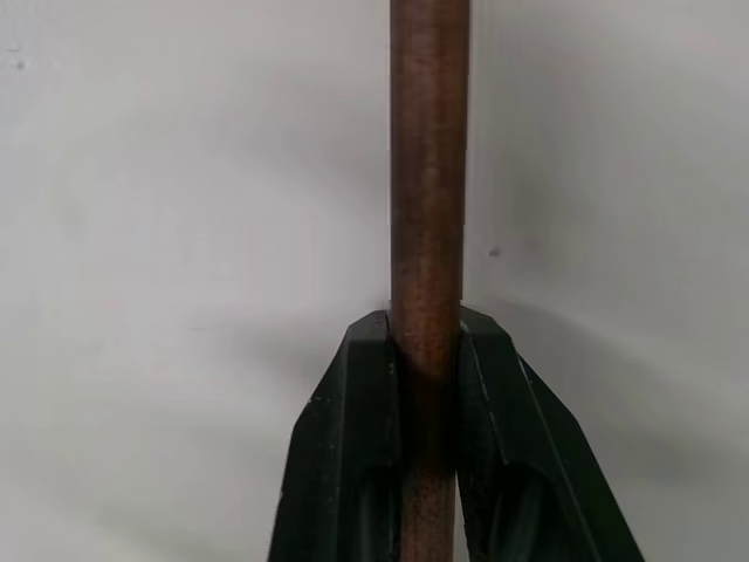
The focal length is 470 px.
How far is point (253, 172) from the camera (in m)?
0.106
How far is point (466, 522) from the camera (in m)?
0.069
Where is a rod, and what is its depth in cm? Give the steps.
Location: (427, 28)
Edge pixels: (391, 281), (461, 281)
Size in the image = 461 − 391 = 70 px
True size ≈ 1.1 cm
Distance from the camera = focal length × true size / size in the image = 470 × 1.1 / 70 = 7.4 cm
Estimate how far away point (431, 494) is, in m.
0.078
